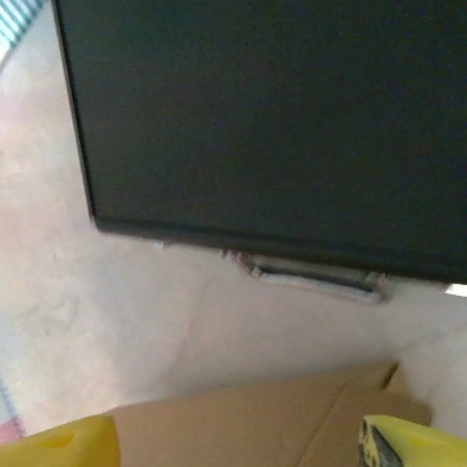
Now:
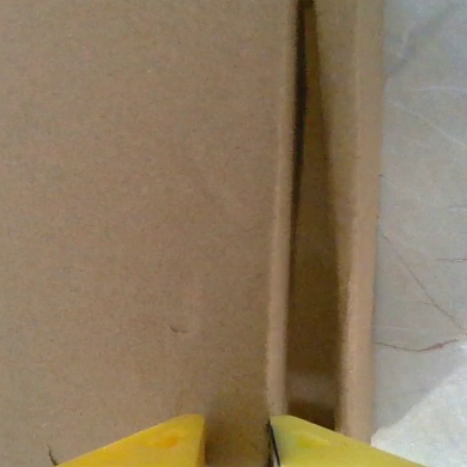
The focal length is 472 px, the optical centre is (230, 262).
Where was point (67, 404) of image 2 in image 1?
out of view
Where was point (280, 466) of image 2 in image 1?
on the gripper
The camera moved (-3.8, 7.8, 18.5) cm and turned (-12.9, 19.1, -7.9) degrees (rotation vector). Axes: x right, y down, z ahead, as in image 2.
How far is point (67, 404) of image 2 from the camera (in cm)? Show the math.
In image 1: out of view, so can't triangulate
Depth by eye ≈ 15.3 cm
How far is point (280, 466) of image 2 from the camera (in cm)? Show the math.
In image 1: it moves with the camera, so can't triangulate
Depth by eye ≈ 7.3 cm
